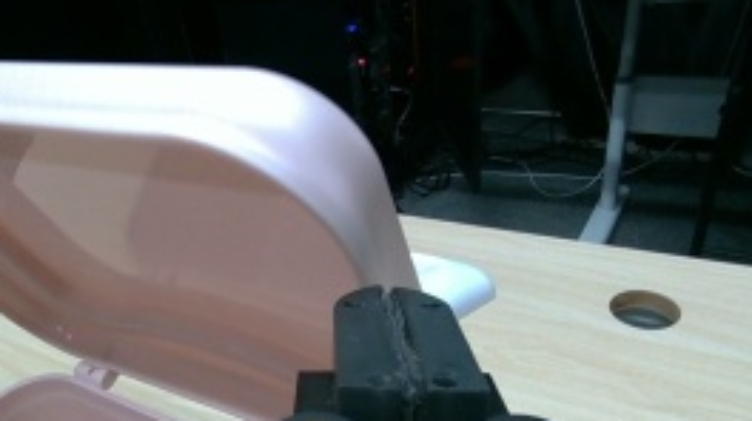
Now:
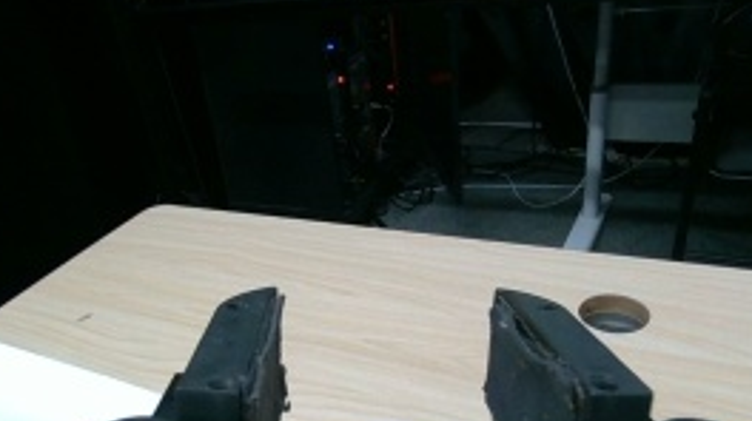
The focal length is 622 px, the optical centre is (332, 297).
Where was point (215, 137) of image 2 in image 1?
hidden
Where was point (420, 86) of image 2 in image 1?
[441, 71]
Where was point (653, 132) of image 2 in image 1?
[676, 125]
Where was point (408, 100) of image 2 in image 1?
[428, 85]
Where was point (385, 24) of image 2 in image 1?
[408, 6]
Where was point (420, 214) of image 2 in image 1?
[435, 200]
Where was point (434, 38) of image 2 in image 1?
[458, 23]
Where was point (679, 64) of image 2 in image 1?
[704, 56]
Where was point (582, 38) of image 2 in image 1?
[608, 27]
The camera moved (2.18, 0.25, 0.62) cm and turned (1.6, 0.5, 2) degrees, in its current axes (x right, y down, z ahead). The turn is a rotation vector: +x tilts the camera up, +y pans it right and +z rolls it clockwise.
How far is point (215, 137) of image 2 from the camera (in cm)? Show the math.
Match in image 1: hidden, so can't triangulate
Depth ≈ 164.9 cm
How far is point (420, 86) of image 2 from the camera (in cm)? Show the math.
Match in image 1: (441, 71)
Lens distortion: small
Without the rotation = (441, 71) rotated by (-1.6, -0.5, -2) degrees = (427, 87)
Parallax in x = 427 - 420 = 7 px, too small to triangulate
Depth ≈ 178.2 cm
